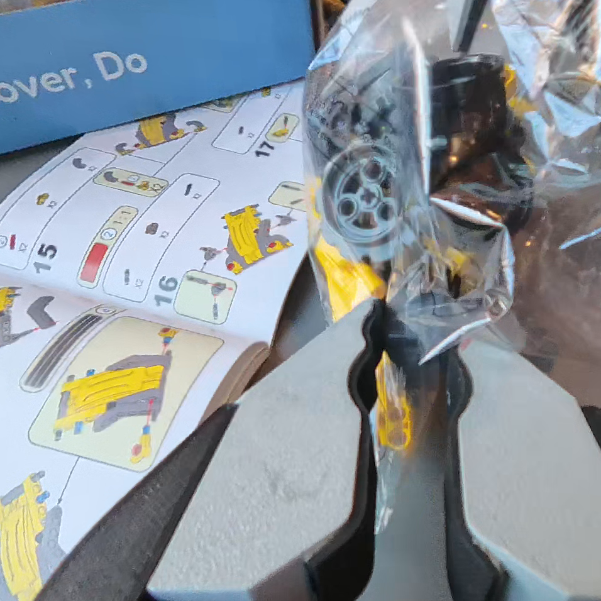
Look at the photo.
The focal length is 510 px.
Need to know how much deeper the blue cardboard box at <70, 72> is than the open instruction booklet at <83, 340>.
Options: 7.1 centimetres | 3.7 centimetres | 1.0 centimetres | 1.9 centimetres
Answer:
7.1 centimetres
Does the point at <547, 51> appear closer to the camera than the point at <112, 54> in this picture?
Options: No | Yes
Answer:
Yes
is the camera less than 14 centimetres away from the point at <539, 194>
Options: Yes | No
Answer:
Yes
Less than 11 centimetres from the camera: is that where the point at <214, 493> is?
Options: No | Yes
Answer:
Yes
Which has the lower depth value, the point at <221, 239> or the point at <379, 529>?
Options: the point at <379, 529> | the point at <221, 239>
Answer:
the point at <379, 529>
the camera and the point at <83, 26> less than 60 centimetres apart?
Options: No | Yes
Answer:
Yes
